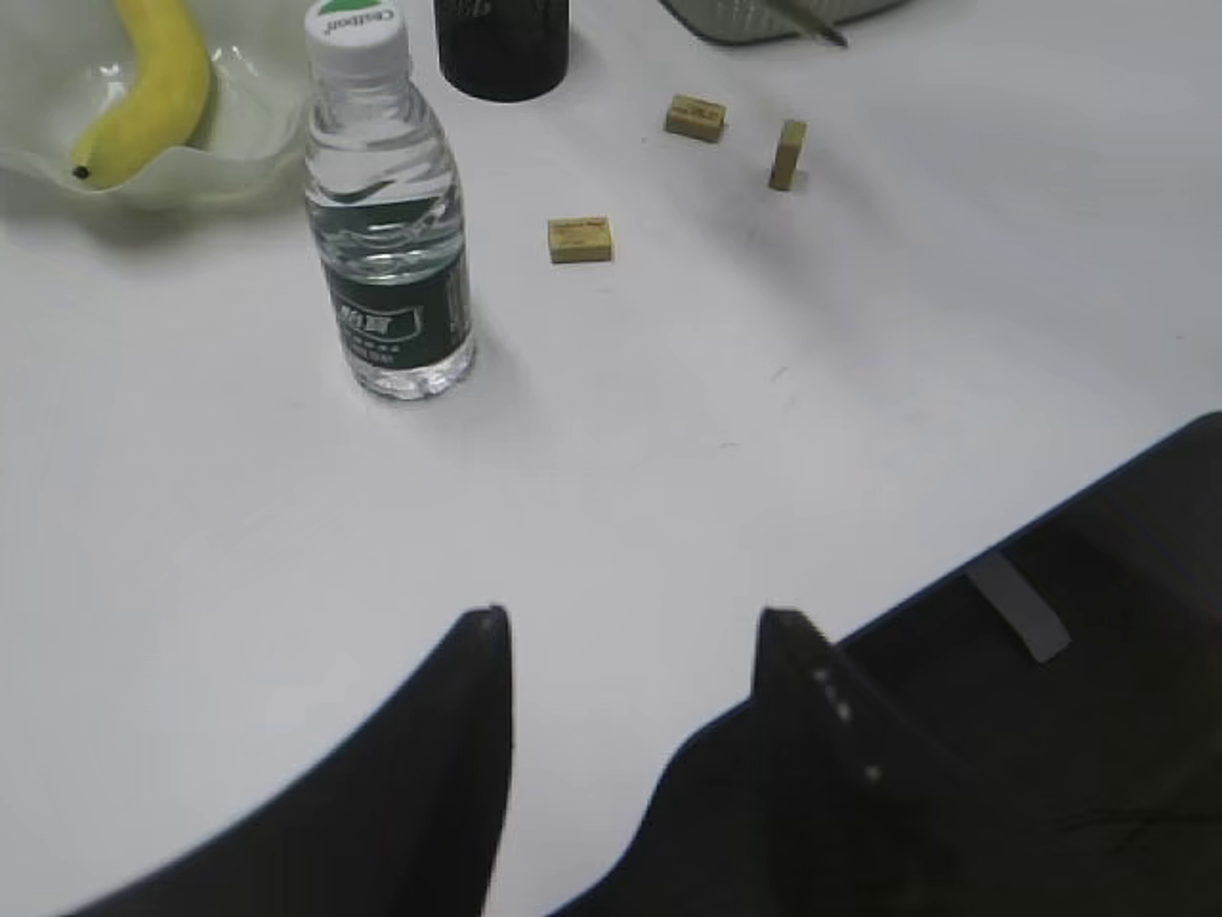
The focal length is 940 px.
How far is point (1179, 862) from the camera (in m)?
1.02
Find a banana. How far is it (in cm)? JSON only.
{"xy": [155, 86], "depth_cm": 48.0}
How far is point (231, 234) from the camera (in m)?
0.48
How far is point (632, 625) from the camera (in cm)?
37.2
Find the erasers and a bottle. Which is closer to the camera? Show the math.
Erasers: pixel (577, 237), depth ≈ 48.0 cm
Bottle: pixel (392, 230), depth ≈ 34.4 cm
Comparison: 34.4 < 48.0
Closer to the camera: bottle
